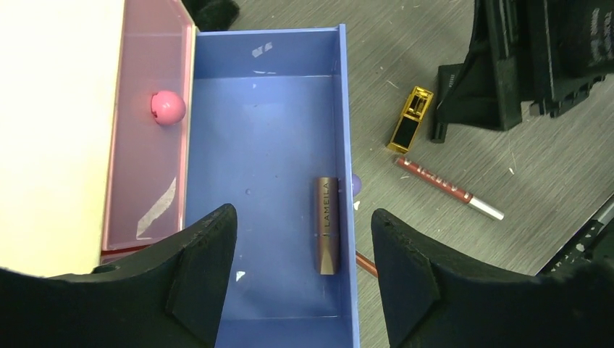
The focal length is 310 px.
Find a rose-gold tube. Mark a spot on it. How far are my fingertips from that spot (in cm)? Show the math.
Where the fingertips would meet: at (301, 213), depth: about 14.9 cm
Rose-gold tube: at (326, 186), depth: about 25.9 cm
Forward = object depth - fingertip depth = 25.9 - 14.9 = 11.0 cm
Right of the fingertips: about 1.9 cm
Down from the fingertips: about -0.9 cm
Distance = sqrt(forward^2 + right^2 + down^2) = sqrt(11.0^2 + 1.9^2 + (-0.9)^2) = 11.2 cm
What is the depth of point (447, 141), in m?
0.367
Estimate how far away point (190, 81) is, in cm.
21.4
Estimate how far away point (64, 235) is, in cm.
12.5
